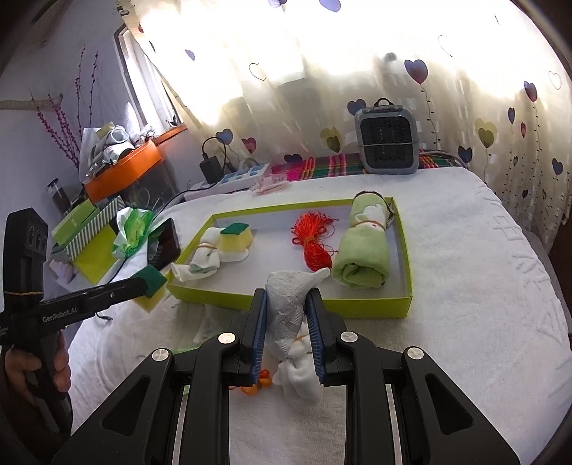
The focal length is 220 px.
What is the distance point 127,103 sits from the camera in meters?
0.495

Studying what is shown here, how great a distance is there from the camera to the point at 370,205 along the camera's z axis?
221mm

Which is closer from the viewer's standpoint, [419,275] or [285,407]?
[285,407]

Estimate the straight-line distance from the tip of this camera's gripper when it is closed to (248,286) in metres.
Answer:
0.127

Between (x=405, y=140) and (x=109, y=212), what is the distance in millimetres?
681

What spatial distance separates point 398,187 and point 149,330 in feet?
1.417

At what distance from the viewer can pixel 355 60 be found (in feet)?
1.109

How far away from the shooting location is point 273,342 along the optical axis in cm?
11.1

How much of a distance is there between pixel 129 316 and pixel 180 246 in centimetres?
15.6

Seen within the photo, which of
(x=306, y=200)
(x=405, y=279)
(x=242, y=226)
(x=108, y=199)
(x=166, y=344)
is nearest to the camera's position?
(x=405, y=279)

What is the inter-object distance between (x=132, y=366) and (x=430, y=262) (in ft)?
1.231

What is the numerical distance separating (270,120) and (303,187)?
0.699 ft

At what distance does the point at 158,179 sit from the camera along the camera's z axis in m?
0.630

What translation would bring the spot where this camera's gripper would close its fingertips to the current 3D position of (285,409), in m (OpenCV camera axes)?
(0.000, 0.097, 0.007)

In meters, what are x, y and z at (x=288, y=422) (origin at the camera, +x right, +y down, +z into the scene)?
(0.003, 0.140, 0.126)

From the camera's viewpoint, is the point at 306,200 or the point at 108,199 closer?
the point at 306,200

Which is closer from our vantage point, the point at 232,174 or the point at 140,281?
the point at 140,281

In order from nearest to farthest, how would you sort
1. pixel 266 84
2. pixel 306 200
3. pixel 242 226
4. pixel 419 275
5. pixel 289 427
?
pixel 289 427, pixel 419 275, pixel 242 226, pixel 306 200, pixel 266 84

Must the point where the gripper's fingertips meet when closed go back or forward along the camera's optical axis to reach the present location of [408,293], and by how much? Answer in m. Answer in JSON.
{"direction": "forward", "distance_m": 0.023}

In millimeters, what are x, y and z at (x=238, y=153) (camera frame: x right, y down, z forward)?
(-124, -236, 559)

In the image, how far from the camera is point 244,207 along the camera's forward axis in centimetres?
41.0

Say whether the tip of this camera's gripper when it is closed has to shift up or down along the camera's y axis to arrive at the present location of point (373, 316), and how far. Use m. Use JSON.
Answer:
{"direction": "down", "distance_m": 0.029}

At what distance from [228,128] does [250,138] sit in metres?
0.072

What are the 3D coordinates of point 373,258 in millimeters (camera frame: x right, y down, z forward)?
(76, 16, 176)

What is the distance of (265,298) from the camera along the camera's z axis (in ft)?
0.355

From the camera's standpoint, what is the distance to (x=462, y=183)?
27.3cm

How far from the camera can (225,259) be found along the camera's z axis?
28.4 cm
